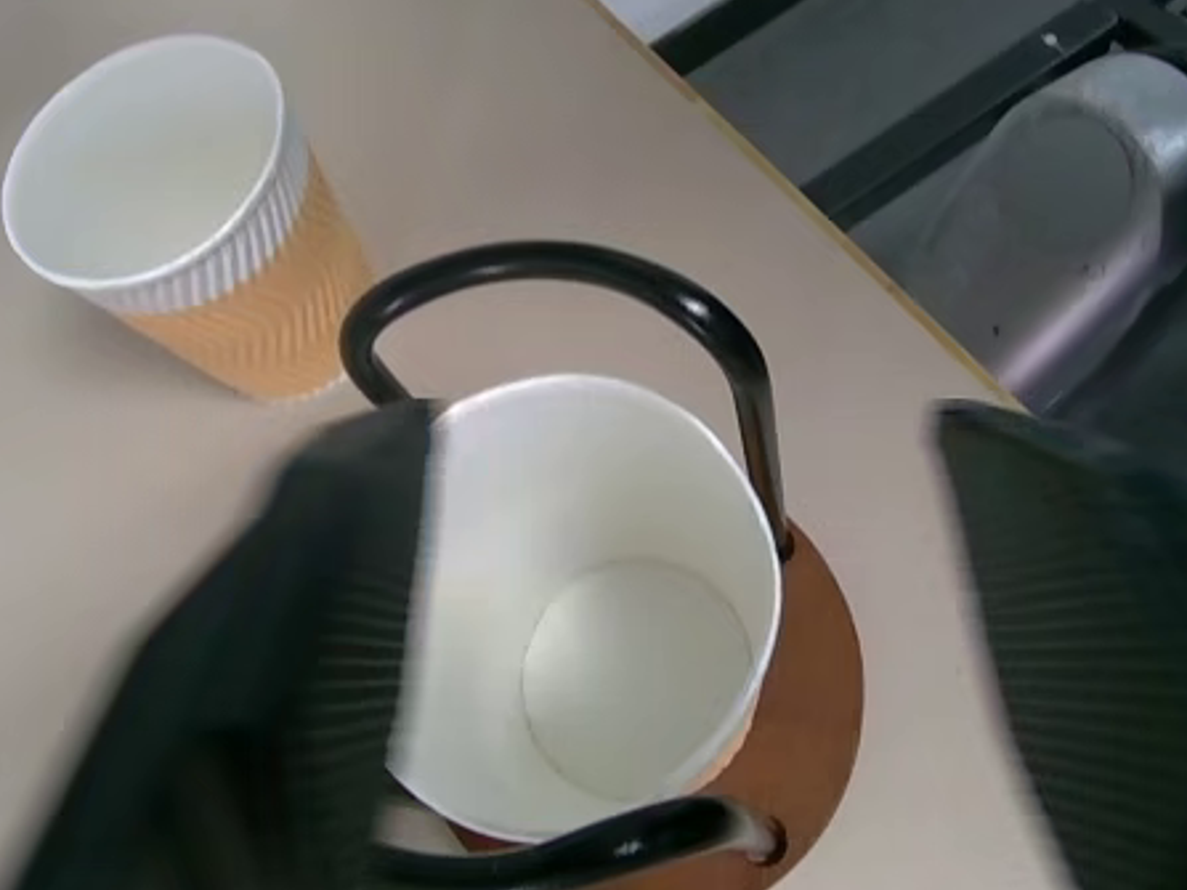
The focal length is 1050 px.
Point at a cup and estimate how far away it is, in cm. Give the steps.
Pixel: (163, 189)
Endpoints: (138, 327), (281, 84)
Size in pixels = √((281 − 138)² + (327 − 84)²) = 282 px
Real size ≈ 6.5 cm
Distance = focal length × real size / size in pixels = 1050 × 6.5 / 282 = 24.2 cm
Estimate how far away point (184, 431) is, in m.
0.30
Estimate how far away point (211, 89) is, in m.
0.25
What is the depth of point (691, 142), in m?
0.31
